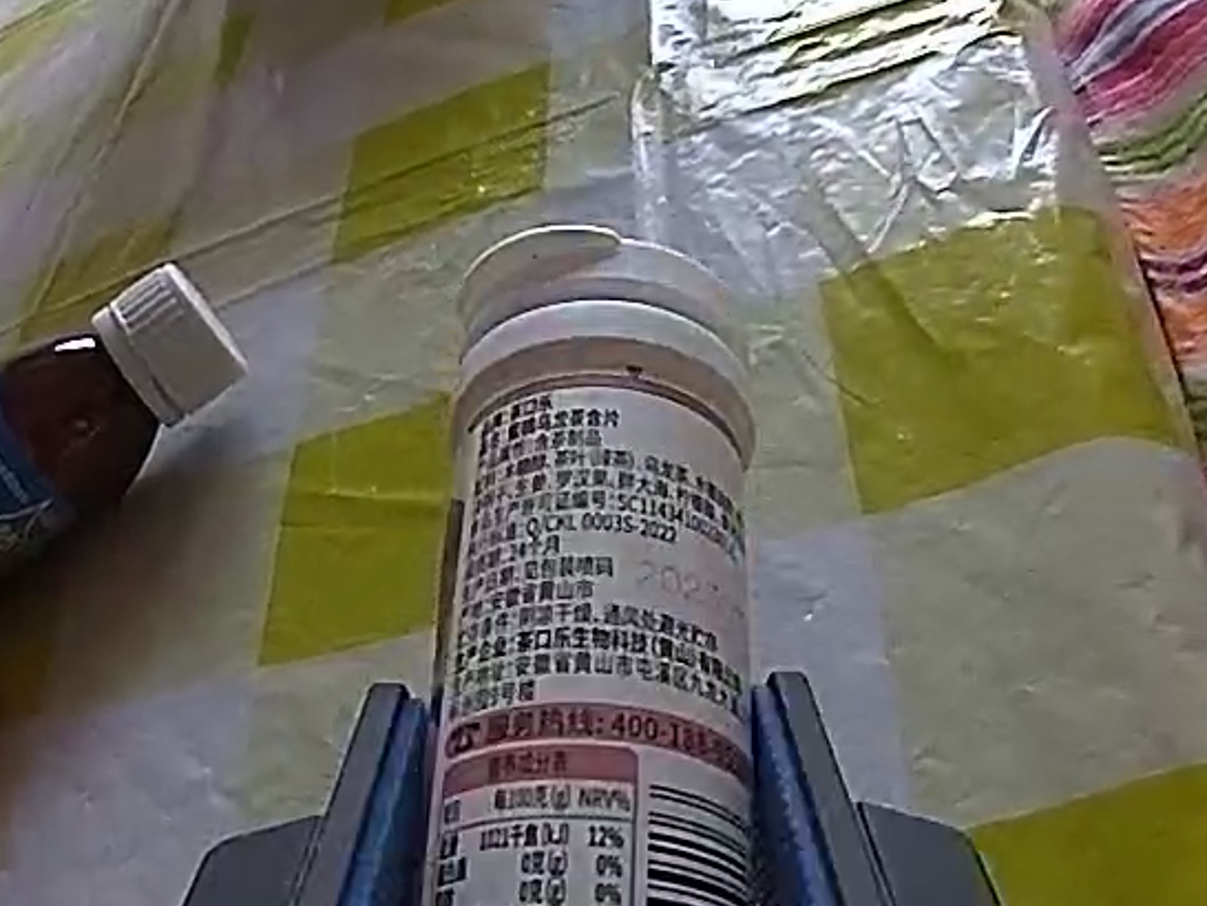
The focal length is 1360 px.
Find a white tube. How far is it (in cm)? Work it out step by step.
Position in the image: (589, 750)
Opposite edges: (434, 775), (753, 777)
Apparent span = √((753 − 434)² + (777 − 775)²) = 319 px
Actual span ≈ 2.6 cm
Distance = focal length × actual span / apparent span = 1360 × 2.6 / 319 = 11.1 cm
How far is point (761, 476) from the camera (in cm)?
22.6
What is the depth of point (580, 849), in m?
0.097
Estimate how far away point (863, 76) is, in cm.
28.7
